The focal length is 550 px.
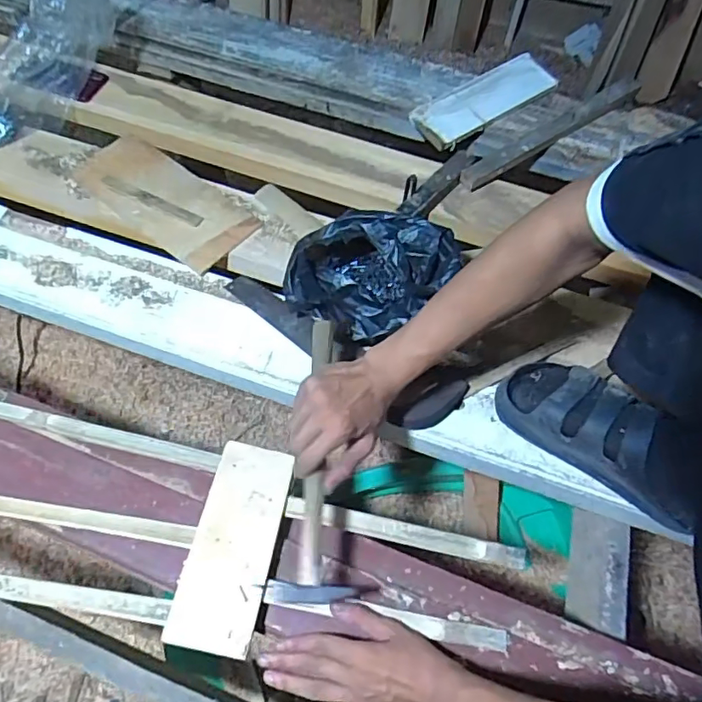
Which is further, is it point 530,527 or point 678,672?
point 530,527

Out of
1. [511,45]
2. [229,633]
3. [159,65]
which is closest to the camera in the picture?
[229,633]

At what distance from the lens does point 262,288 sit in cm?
78.0

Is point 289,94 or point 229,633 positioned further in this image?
point 289,94

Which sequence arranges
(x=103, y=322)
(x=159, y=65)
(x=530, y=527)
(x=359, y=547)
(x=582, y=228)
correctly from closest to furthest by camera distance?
(x=582, y=228) < (x=359, y=547) < (x=103, y=322) < (x=530, y=527) < (x=159, y=65)

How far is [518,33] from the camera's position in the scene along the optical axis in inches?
78.76

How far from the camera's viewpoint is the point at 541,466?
2.141 ft

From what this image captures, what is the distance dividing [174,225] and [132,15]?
0.53 metres

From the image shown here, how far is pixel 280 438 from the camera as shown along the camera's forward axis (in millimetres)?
1016

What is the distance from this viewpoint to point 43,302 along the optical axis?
2.432ft

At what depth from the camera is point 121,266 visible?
77.0cm

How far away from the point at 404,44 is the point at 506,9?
1.262 feet

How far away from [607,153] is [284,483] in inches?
30.59

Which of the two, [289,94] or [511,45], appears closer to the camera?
[289,94]

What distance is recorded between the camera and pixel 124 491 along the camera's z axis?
2.006 ft

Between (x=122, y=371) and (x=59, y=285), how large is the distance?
350 millimetres

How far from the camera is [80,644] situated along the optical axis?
0.58 meters

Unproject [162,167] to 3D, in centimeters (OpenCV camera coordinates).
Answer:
(-28.8, -28.0, 84.4)

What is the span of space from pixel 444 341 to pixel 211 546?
0.32 meters

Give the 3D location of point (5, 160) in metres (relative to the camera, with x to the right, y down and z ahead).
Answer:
(-0.535, -0.295, 0.853)

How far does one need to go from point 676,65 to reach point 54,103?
203.6cm

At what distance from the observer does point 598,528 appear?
0.68 m

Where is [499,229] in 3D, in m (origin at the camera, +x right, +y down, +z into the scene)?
(0.233, -0.191, 0.865)
